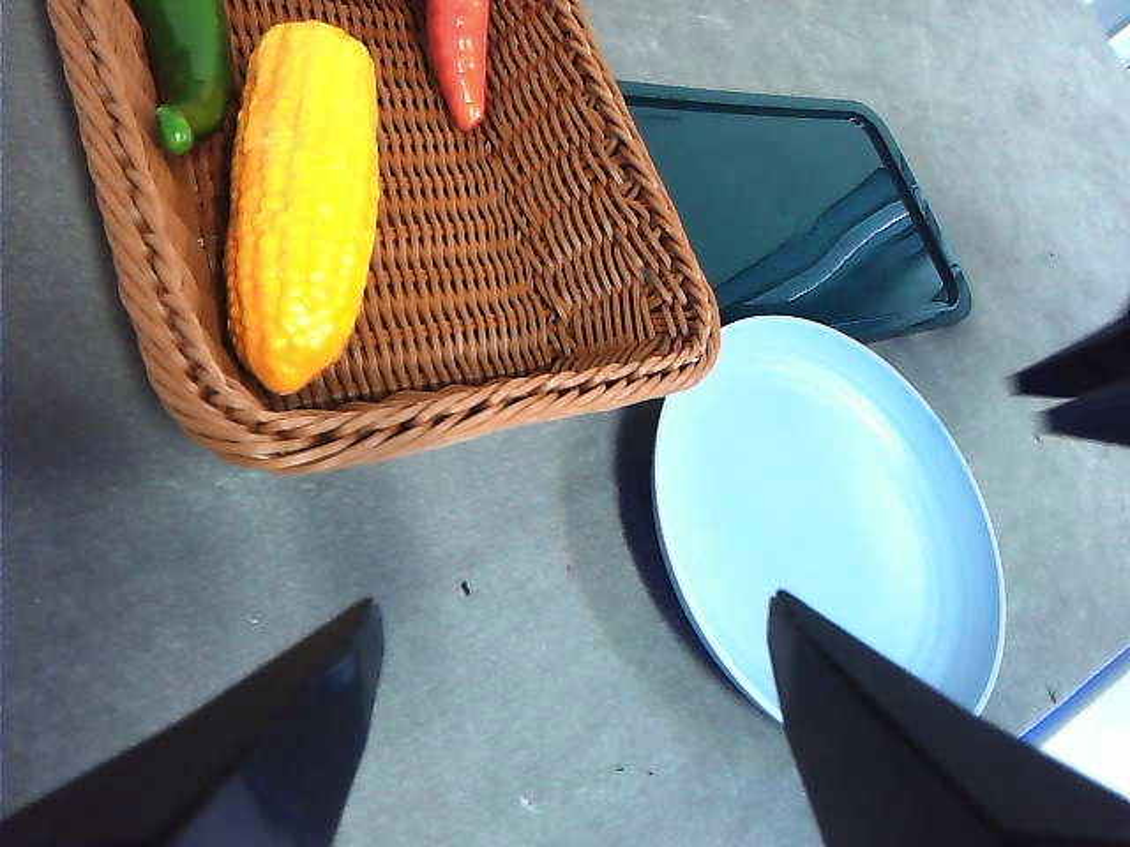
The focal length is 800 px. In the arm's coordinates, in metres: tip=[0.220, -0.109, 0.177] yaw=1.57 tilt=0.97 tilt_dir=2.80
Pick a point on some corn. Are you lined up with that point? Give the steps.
Corn: pixel (304, 198)
Going straight down, the gripper lands at: (350, 767)
Error right in the picture ~ -0.052 m
Error up in the picture ~ 0.158 m
Picture right, in the arm's axes = (cos(yaw), sin(yaw)) = (cos(1.57), sin(1.57)) = (0.001, 1.000)
Picture up, in the arm's axes = (-sin(yaw), cos(yaw)) = (-1.000, 0.001)
Move = error right * picture right + error up * picture up = -0.052 * (0.001, 1.000) + 0.158 * (-1.000, 0.001) = (-0.158, -0.052) m
Target = tip + move = (0.220, -0.109) + (-0.158, -0.052) = (0.062, -0.161) m
Length of the move = sqrt((-0.158)**2 + (-0.052)**2) = 0.166 m
Lined up (within 0.02 m)? 0.166 >= 0.02, so no
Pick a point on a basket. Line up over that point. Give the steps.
Basket: pixel (532, 265)
Going straight down, the gripper lands at: (350, 767)
Error right in the picture ~ 0.047 m
Error up in the picture ~ 0.207 m
Picture right, in the arm's axes = (cos(yaw), sin(yaw)) = (cos(1.57), sin(1.57)) = (0.001, 1.000)
Picture up, in the arm's axes = (-sin(yaw), cos(yaw)) = (-1.000, 0.001)
Move = error right * picture right + error up * picture up = 0.047 * (0.001, 1.000) + 0.207 * (-1.000, 0.001) = (-0.207, 0.047) m
Target = tip + move = (0.220, -0.109) + (-0.207, 0.047) = (0.013, -0.062) m
Length of the move = sqrt((-0.207)**2 + 0.047**2) = 0.212 m
Lined up before moving (within 0.02 m)? 0.212 >= 0.02, so no
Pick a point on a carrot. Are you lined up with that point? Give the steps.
Carrot: pixel (461, 53)
Going straight down, the gripper lands at: (350, 767)
Error right in the picture ~ -0.002 m
Error up in the picture ~ 0.287 m
Picture right, in the arm's axes = (cos(yaw), sin(yaw)) = (cos(1.57), sin(1.57)) = (0.001, 1.000)
Picture up, in the arm's axes = (-sin(yaw), cos(yaw)) = (-1.000, 0.001)
Move = error right * picture right + error up * picture up = -0.002 * (0.001, 1.000) + 0.287 * (-1.000, 0.001) = (-0.287, -0.002) m
Target = tip + move = (0.220, -0.109) + (-0.287, -0.002) = (-0.067, -0.111) m
Length of the move = sqrt((-0.287)**2 + (-0.002)**2) = 0.287 m
Lined up (within 0.02 m)? 0.287 >= 0.02, so no
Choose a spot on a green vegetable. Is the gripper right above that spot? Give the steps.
Green vegetable: pixel (186, 60)
Going straight down, the gripper lands at: (350, 767)
Error right in the picture ~ -0.098 m
Error up in the picture ~ 0.213 m
Picture right, in the arm's axes = (cos(yaw), sin(yaw)) = (cos(1.57), sin(1.57)) = (0.001, 1.000)
Picture up, in the arm's axes = (-sin(yaw), cos(yaw)) = (-1.000, 0.001)
Move = error right * picture right + error up * picture up = -0.098 * (0.001, 1.000) + 0.213 * (-1.000, 0.001) = (-0.213, -0.098) m
Target = tip + move = (0.220, -0.109) + (-0.213, -0.098) = (0.007, -0.207) m
Length of the move = sqrt((-0.213)**2 + (-0.098)**2) = 0.234 m
Lined up (within 0.02 m)? 0.234 >= 0.02, so no
